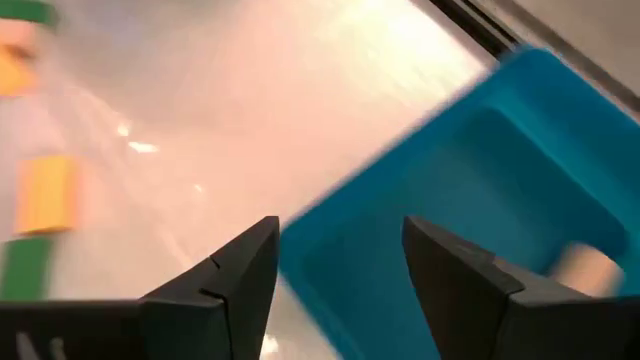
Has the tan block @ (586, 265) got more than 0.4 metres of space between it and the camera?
no
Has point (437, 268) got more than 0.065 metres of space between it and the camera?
yes
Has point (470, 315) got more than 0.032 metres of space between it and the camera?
yes
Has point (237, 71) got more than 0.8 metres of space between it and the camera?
no
